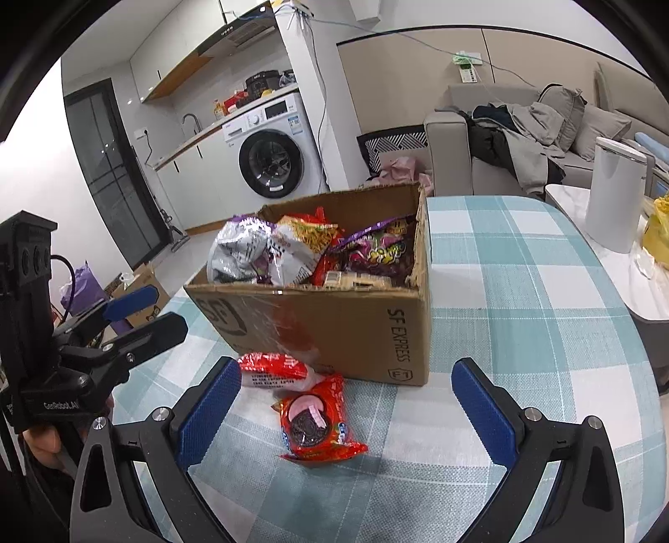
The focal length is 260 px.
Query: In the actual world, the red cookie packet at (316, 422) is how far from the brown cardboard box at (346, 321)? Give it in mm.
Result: 78 millimetres.
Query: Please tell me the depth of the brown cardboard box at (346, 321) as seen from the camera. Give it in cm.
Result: 15.7 centimetres.
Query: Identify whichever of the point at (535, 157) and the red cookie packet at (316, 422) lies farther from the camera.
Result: The point at (535, 157).
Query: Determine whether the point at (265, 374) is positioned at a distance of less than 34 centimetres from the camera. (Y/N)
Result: Y.
